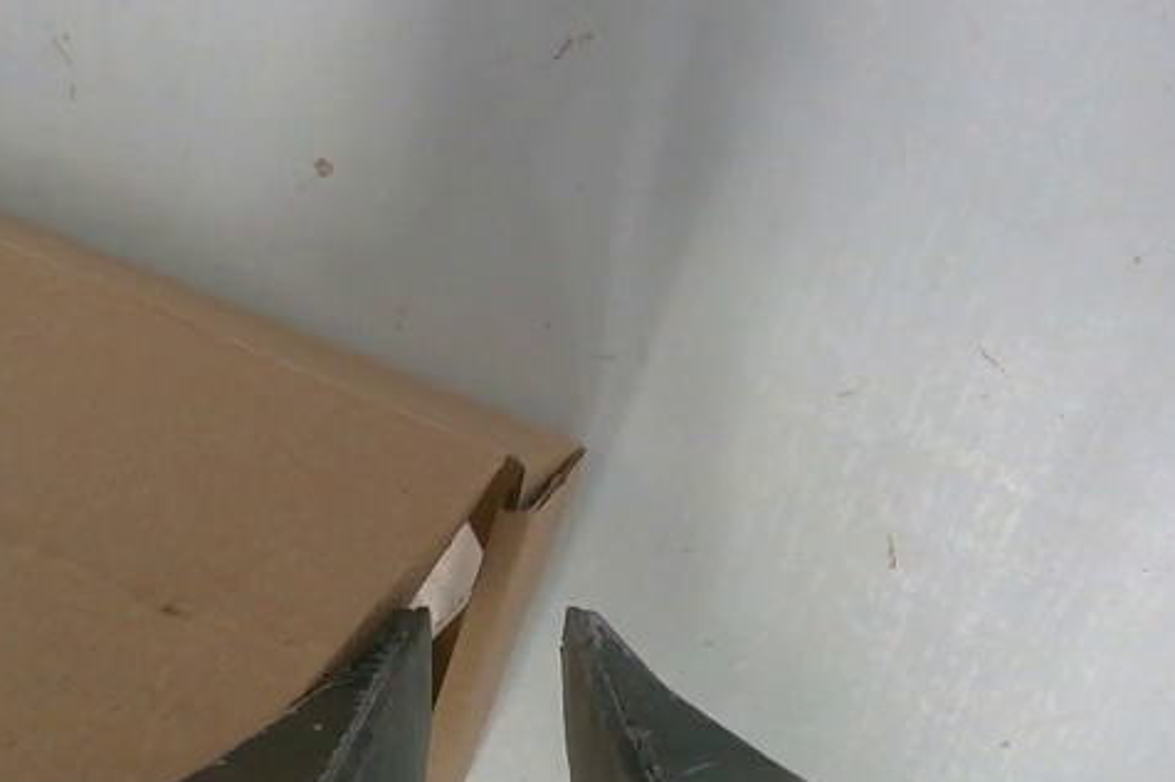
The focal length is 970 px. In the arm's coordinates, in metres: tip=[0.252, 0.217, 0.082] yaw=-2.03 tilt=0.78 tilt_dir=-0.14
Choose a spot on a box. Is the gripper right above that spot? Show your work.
Box: at (50, 514)
Going straight down, the gripper lands at: (588, 550)
Gap right in the image ≈ -0.069 m
Gap up in the image ≈ 0.017 m
Image right, in the arm's axes = (cos(yaw), sin(yaw)) = (cos(-2.03), sin(-2.03)) = (-0.443, -0.896)
Image up, in the arm's axes = (-sin(yaw), cos(yaw)) = (0.896, -0.443)
Move = gap right * image right + gap up * image up = -0.069 * (-0.443, -0.896) + 0.017 * (0.896, -0.443) = (0.046, 0.054) m
New position = tip + move = (0.252, 0.217) + (0.046, 0.054) = (0.298, 0.271) m
Distance to move = sqrt(0.046^2 + 0.054^2) = 0.071 m
Lined up (within 0.02 m)? 0.071 >= 0.02, so no
